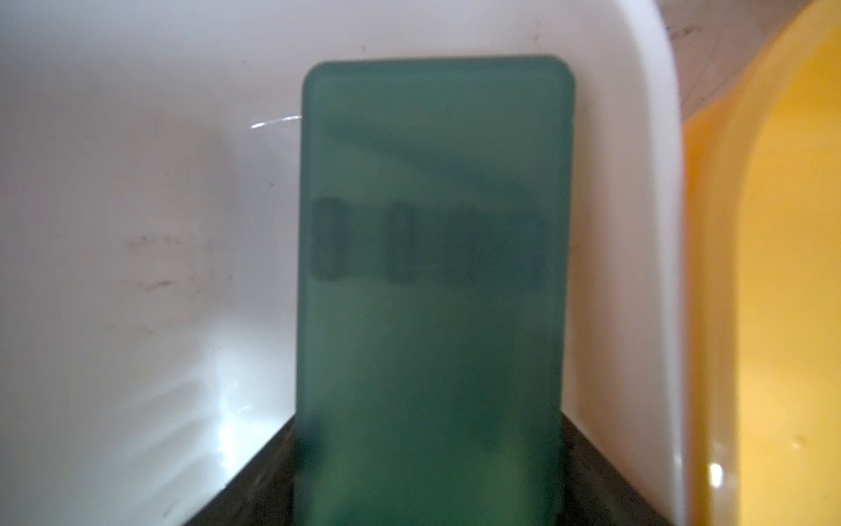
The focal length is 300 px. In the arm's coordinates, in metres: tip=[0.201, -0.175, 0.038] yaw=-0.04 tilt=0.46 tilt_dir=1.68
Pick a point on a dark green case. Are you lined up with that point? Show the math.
Dark green case: pixel (436, 145)
Where the gripper would land: (429, 390)
Gap right in the image ≈ 0.005 m
Gap up in the image ≈ 0.076 m
Image right, in the arm's axes = (cos(yaw), sin(yaw)) = (cos(-0.04), sin(-0.04)) = (0.999, -0.040)
Image up, in the arm's axes = (-sin(yaw), cos(yaw)) = (0.040, 0.999)
Move = gap right · image right + gap up · image up = 0.005 · (0.999, -0.040) + 0.076 · (0.040, 0.999) = (0.008, 0.076) m
Target = tip + move = (0.201, -0.175) + (0.008, 0.076) = (0.209, -0.099) m
Length of the move = √(0.008² + 0.076²) = 0.076 m
Lined up (within 0.02 m)? 0.076 ≥ 0.02, so no
